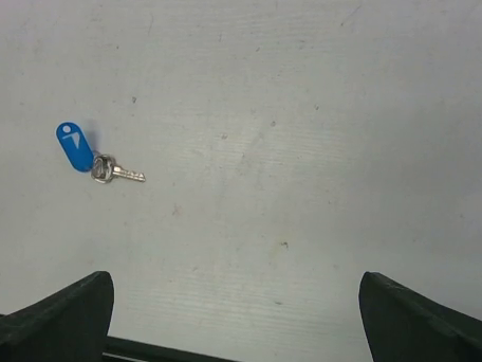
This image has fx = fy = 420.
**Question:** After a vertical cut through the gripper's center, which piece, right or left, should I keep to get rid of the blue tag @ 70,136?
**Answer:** right

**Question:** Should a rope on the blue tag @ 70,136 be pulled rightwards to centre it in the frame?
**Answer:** yes

